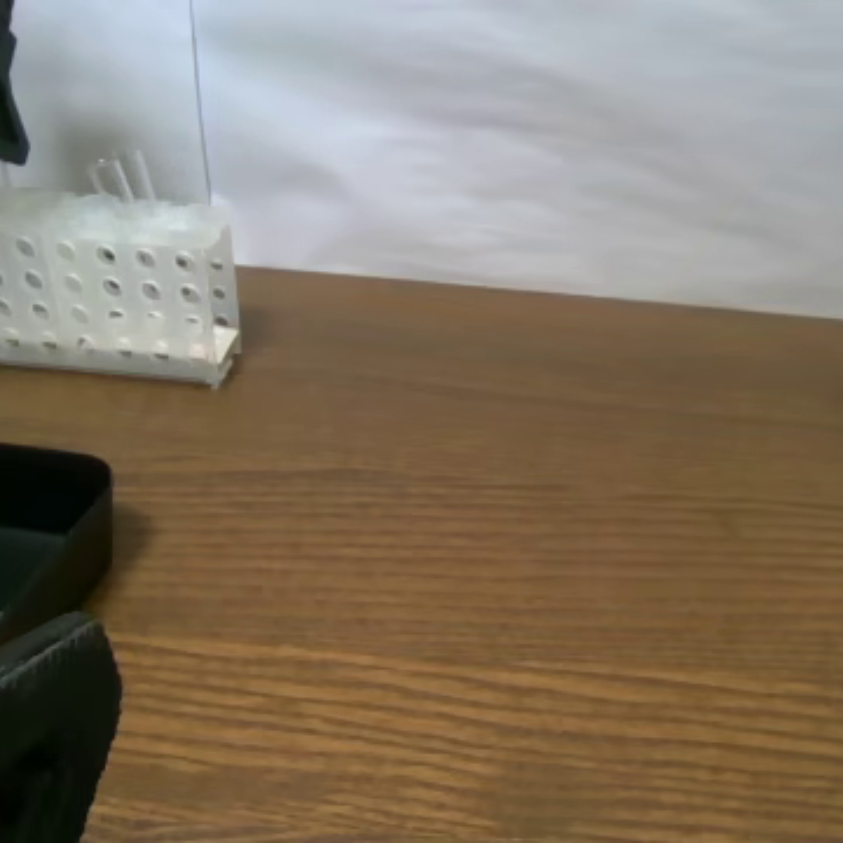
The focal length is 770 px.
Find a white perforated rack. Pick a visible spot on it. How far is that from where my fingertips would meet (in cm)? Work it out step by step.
Where the fingertips would meet: pixel (485, 664), depth ≈ 9.9 cm
White perforated rack: pixel (52, 279), depth ≈ 43.2 cm
Forward = object depth − fingertip depth = 43.2 − 9.9 = 33.3 cm
Right of the fingertips ≈ -24.4 cm
Down from the fingertips ≈ -11.5 cm
Straight-line distance = √(forward² + right² + down²) = √(33.3² + (-24.4)² + (-11.5)²) = 42.9 cm
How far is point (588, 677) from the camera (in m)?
0.309
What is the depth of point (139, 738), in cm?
26.9
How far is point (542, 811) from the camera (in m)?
0.260
